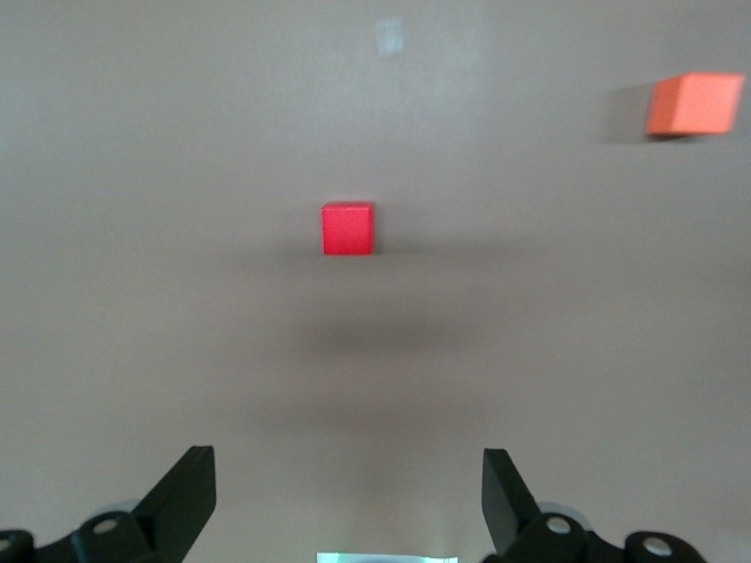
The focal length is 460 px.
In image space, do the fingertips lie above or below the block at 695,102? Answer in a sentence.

In the picture, the fingertips are below the block at 695,102.

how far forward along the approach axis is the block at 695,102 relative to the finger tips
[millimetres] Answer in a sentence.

The axial distance from the jaws to the block at 695,102 is 261mm.

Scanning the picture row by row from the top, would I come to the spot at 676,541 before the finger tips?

No.

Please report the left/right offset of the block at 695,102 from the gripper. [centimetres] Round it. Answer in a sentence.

Taken left-right from the claw, the block at 695,102 is located 29cm right.

